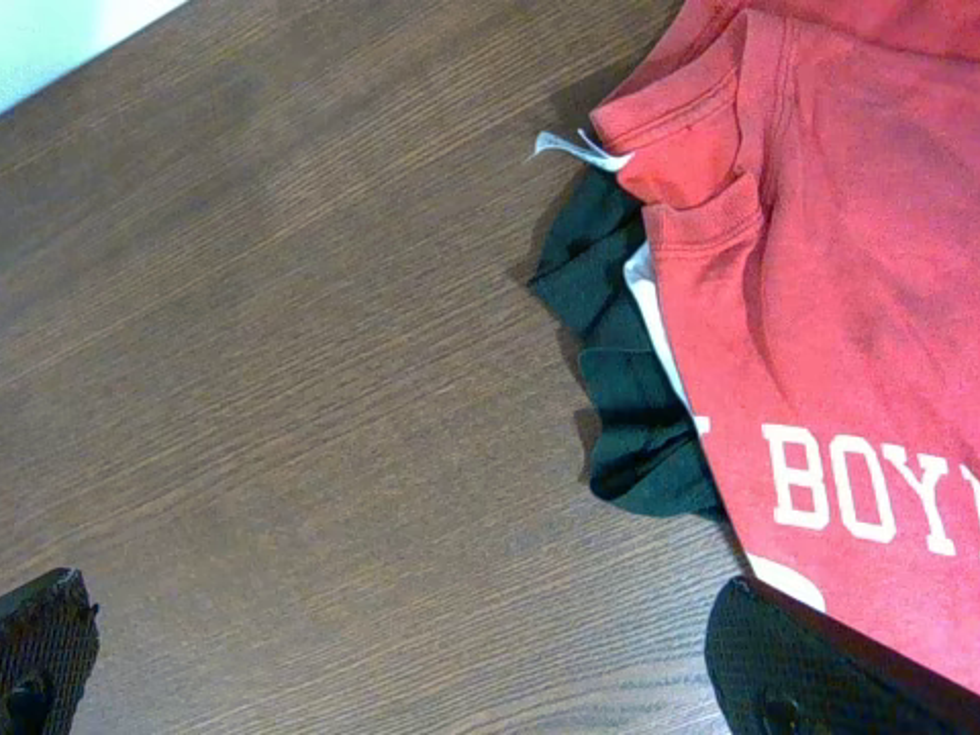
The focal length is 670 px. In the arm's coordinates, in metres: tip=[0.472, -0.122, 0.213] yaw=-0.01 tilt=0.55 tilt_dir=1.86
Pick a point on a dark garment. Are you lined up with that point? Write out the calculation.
Dark garment: at (648, 472)
Spot straight below the gripper: (485, 487)
Gap right in the image ≈ 0.071 m
Gap up in the image ≈ 0.010 m
Image right, in the arm's axes = (cos(yaw), sin(yaw)) = (cos(-0.01), sin(-0.01)) = (1.000, -0.010)
Image up, in the arm's axes = (-sin(yaw), cos(yaw)) = (0.010, 1.000)
Move = gap right · image right + gap up · image up = 0.071 · (1.000, -0.010) + 0.010 · (0.010, 1.000) = (0.071, 0.009) m
New position = tip + move = (0.472, -0.122) + (0.071, 0.009) = (0.543, -0.113) m
Distance to move = √(0.071² + 0.009²) = 0.072 m
Lined up (within 0.02 m)? 0.072 ≥ 0.02, so no
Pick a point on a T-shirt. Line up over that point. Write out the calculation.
T-shirt: at (840, 172)
Spot straight below the gripper: (485, 487)
Gap right in the image ≈ 0.147 m
Gap up in the image ≈ 0.133 m
Image right, in the arm's axes = (cos(yaw), sin(yaw)) = (cos(-0.01), sin(-0.01)) = (1.000, -0.010)
Image up, in the arm's axes = (-sin(yaw), cos(yaw)) = (0.010, 1.000)
Move = gap right · image right + gap up · image up = 0.147 · (1.000, -0.010) + 0.133 · (0.010, 1.000) = (0.148, 0.132) m
New position = tip + move = (0.472, -0.122) + (0.148, 0.132) = (0.620, 0.010) m
Distance to move = √(0.148² + 0.132²) = 0.198 m
Lined up already (within 0.02 m)? 0.198 ≥ 0.02, so no
